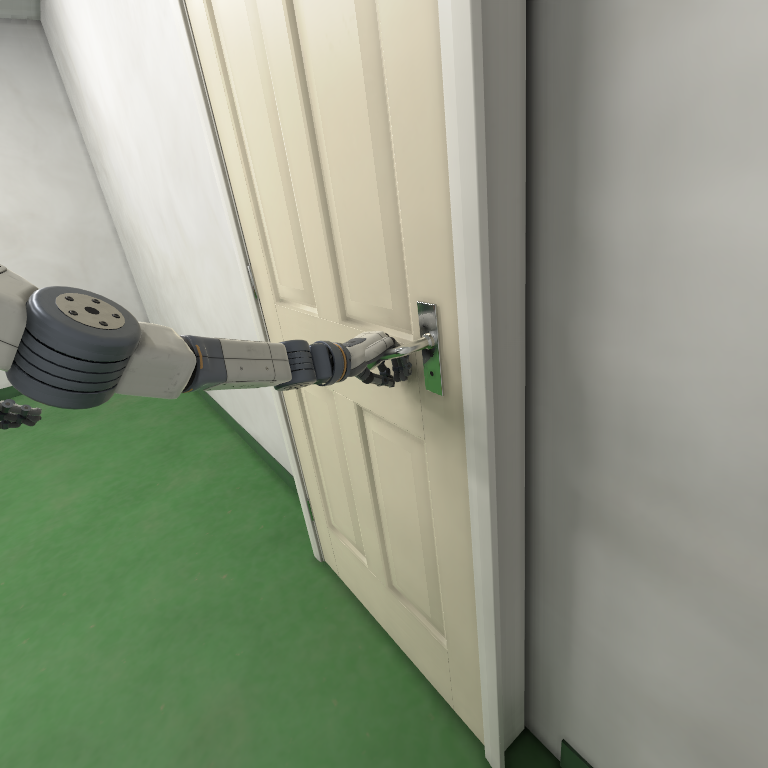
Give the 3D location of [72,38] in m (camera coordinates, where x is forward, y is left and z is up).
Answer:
(2.601, 1.844, 2.045)

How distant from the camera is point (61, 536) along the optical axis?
6.508 ft

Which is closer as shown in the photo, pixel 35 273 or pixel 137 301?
pixel 35 273

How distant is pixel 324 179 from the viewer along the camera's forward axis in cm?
78.4

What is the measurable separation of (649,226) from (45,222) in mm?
4558

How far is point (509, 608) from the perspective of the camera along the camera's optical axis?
2.825ft

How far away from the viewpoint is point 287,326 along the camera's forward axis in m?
1.136

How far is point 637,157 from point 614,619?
686mm

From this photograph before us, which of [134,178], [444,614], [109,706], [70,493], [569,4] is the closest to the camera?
[569,4]

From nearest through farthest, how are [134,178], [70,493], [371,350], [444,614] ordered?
1. [371,350]
2. [444,614]
3. [70,493]
4. [134,178]

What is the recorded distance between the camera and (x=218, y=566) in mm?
1693

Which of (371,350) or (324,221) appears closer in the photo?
(371,350)

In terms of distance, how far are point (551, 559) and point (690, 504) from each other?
1.002 ft

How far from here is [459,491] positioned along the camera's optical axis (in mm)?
759

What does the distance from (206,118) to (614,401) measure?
43.16 inches

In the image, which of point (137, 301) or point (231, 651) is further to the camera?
point (137, 301)

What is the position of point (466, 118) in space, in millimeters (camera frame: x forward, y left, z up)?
(473, -89, 286)

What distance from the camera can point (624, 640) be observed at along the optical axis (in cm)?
71.9

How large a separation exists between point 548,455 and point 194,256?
75.81 inches

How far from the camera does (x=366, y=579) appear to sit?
1.326 m

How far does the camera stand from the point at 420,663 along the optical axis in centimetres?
120.2

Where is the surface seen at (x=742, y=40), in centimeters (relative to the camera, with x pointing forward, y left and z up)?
(37.4, -30.6, 29.3)

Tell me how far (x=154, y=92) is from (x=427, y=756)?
7.704 ft
